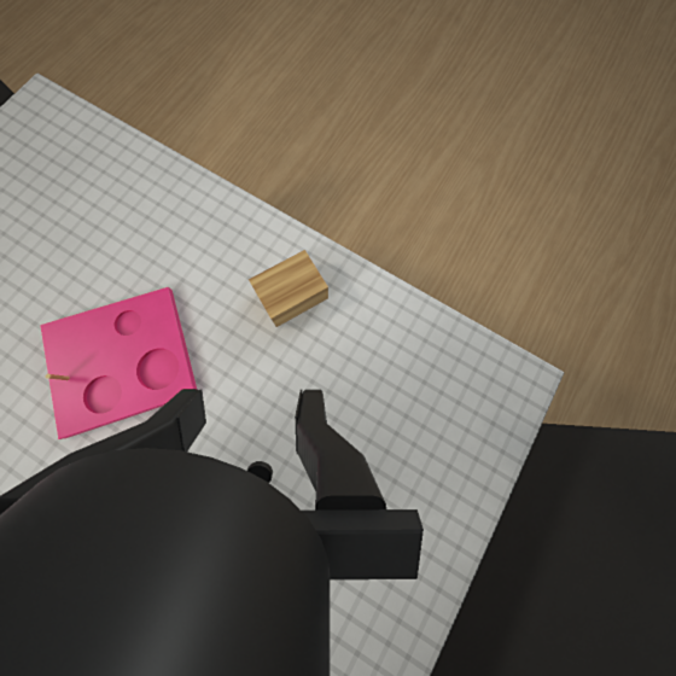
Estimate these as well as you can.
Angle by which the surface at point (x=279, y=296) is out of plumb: 90°
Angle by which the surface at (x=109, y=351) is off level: 0°
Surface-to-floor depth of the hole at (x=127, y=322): 4 mm
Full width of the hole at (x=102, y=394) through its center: 35 mm
